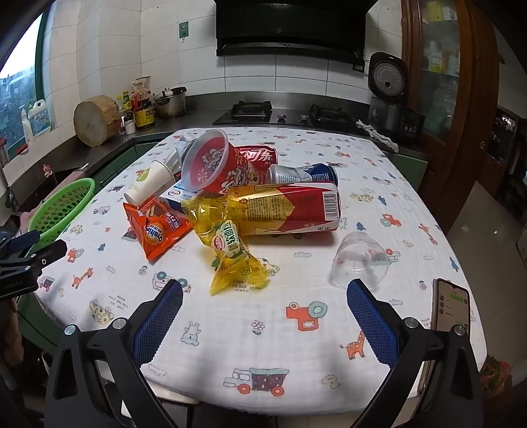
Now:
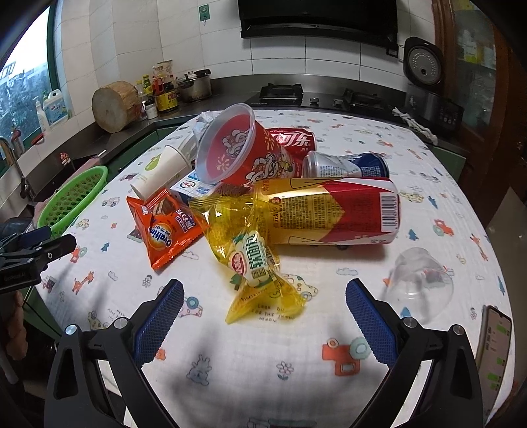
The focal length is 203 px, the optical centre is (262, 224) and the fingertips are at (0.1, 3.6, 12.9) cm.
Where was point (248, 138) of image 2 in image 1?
[223, 156]
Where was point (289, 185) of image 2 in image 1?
[254, 190]
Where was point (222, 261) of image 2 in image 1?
[206, 243]
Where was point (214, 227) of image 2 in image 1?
[200, 221]
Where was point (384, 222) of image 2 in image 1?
[327, 213]
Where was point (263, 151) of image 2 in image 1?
[234, 166]
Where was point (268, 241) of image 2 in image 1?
[239, 232]
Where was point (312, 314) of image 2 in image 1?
[276, 285]
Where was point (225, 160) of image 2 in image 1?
[204, 173]
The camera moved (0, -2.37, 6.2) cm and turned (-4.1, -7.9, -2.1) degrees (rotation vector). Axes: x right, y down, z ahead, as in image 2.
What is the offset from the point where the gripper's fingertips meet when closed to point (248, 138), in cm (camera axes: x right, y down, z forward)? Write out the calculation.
Same point in image 1: (223, 156)
Lens distortion: small
Corrected for the turn = (223, 156) rotated by (4.1, 7.9, 2.1) degrees = (254, 140)
Disparity in x = 254 - 248 = 6 px, too small to triangulate
Depth ≈ 16.2 cm
Right of the camera ≈ -1.2 cm
Down from the camera ≈ -7.3 cm
From the fingertips = (right, down, depth) - fingertips = (-1.2, -7.3, 16.2) - (0.1, 3.6, 12.9) = (-1.3, -10.9, 3.3) cm
Would closing now pinch that exact spot? no
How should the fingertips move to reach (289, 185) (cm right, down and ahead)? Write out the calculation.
Same point in image 1: (254, 190)
Lens distortion: small
Corrected for the turn = (254, 190) rotated by (4.1, 7.9, 2.1) degrees = (284, 175)
Disparity in y = 175 - 185 = -10 px
Pixels from centre = 175 - 224 = -49 px
Depth = (focal length × move down - pixels from centre × move ahead) / disparity = (203 × (-2.37) - (-49) × 6.2) / (-10) = (-481.11 - (-303.8)) / (-10) = -177.31 / (-10) = 17.7 cm
Right of the camera = (x - centre x) × depth / focal length = (289 - 262) × 17.7 / 203 = 2.4 cm
Down from the camera = (y - centre y) × depth / focal length = (185 - 224) × 17.7 / 203 = -3.4 cm
From the fingertips = (right, down, depth) - fingertips = (2.4, -3.4, 17.7) - (0.1, 3.6, 12.9) = (2.3, -7.0, 4.8) cm
Would closing now pinch that exact spot? no
